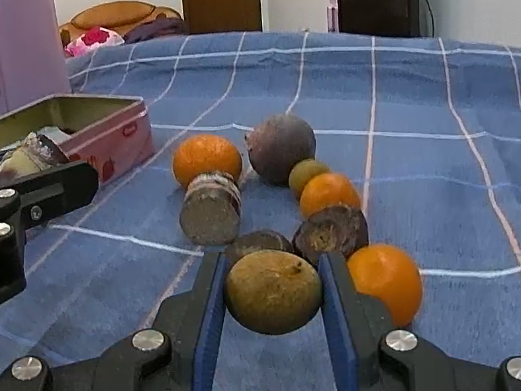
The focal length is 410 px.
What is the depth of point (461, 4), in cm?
142.3
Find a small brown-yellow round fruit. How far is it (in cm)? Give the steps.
Position in the image: (273, 291)
Opposite edges: (273, 250), (273, 335)
Apparent size = 335 - 250 = 85 px
True size ≈ 2.3 cm
Depth = focal length * true size / apparent size = 410 * 2.3 / 85 = 11.1 cm
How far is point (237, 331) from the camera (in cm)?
16.4
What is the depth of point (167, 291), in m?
0.19
